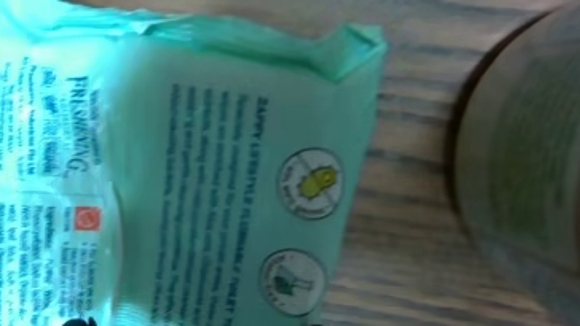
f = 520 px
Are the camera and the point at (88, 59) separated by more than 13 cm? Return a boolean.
False

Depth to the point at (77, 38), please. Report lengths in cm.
Roughly 9.6 cm.

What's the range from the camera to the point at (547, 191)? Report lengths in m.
It's roughly 0.080 m from the lens.

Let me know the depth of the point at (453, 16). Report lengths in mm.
Maybe 119 mm.

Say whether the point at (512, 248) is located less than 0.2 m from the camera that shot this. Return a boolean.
True

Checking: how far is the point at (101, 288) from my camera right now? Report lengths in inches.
It's 4.1 in away.

